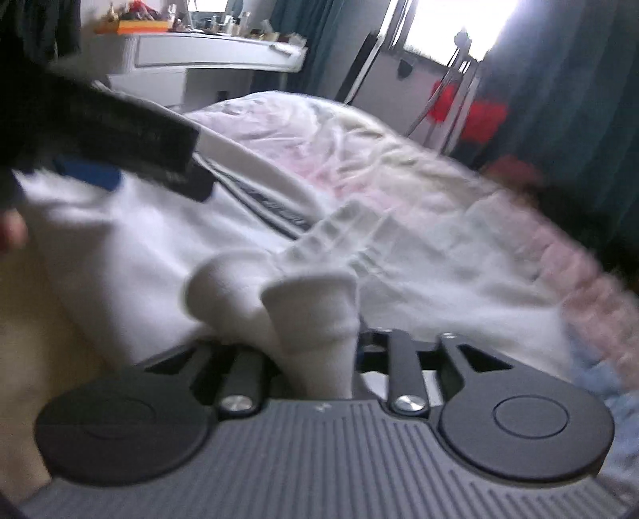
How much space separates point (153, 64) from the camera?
850 millimetres

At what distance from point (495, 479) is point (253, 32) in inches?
77.79

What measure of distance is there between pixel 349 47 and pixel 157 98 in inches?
47.18

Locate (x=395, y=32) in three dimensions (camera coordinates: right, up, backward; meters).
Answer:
(0.435, 1.347, -1.424)

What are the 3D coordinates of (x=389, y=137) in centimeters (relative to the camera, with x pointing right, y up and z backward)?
(13.3, 23.4, -57.3)

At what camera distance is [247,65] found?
1.232 metres

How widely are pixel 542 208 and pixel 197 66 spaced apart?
1.557 metres

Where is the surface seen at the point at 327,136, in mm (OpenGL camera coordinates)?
(4, 203, -499)

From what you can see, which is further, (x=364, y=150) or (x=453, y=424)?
(x=364, y=150)

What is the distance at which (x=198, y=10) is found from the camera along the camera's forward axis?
1.131m

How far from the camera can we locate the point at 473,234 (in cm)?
38.8

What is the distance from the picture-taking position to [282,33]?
1.568 m

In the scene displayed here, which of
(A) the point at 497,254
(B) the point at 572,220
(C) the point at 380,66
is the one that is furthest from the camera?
(C) the point at 380,66

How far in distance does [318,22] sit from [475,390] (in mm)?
2025

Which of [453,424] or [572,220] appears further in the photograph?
[572,220]

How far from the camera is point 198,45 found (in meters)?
0.956

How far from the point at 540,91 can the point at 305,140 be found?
1.338 m

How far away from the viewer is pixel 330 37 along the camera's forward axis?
1498 millimetres

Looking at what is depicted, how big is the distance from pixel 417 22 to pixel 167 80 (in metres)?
1.445

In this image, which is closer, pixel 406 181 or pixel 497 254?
pixel 497 254

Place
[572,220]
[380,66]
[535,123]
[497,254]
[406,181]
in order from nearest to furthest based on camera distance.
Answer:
[497,254] < [406,181] < [572,220] < [535,123] < [380,66]

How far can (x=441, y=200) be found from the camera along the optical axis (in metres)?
0.442

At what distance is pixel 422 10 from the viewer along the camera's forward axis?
127.8cm
